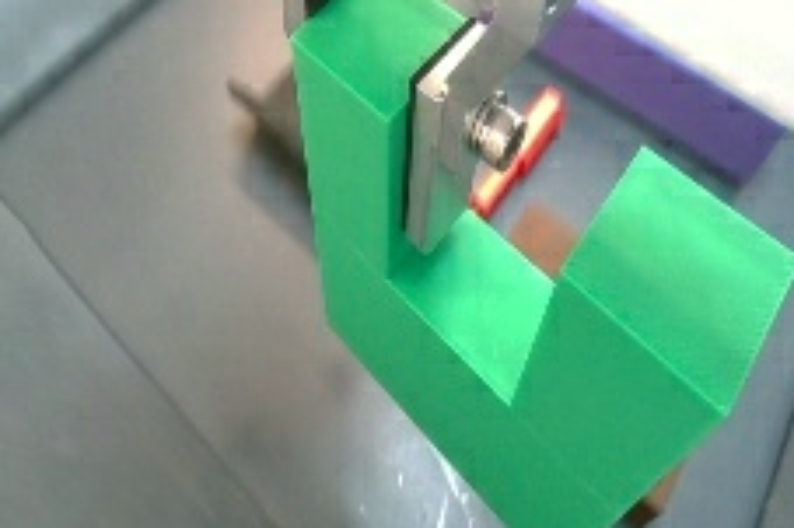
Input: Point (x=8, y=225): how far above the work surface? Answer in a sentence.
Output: It's 1.7 cm up.
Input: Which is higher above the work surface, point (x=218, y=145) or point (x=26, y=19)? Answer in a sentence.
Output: It's point (x=26, y=19).
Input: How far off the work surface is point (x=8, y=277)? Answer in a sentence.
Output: It's 3.5 cm up.
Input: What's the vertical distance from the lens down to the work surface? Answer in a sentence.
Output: It's 31.9 cm up.
